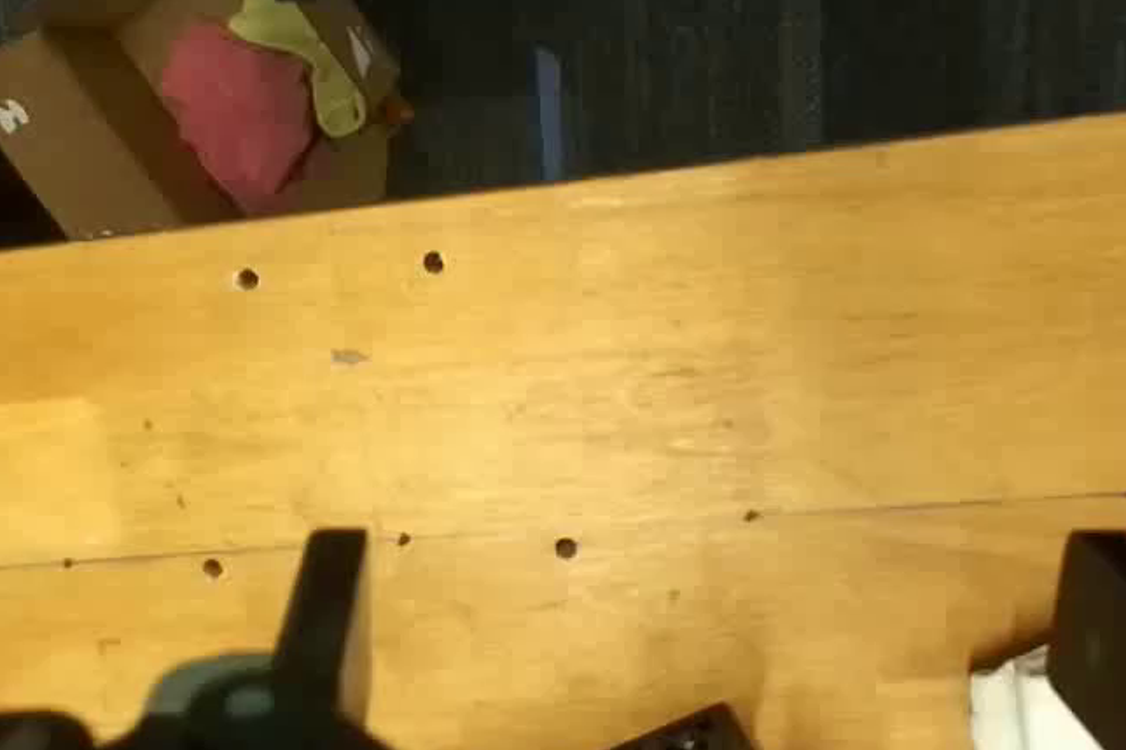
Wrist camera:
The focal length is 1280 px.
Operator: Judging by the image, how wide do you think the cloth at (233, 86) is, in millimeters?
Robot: about 187 mm
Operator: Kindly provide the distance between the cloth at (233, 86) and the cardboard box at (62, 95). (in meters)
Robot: about 0.213 m
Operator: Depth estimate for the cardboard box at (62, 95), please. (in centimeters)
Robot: about 125.3 cm
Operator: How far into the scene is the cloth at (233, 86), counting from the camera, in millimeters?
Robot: about 1409 mm
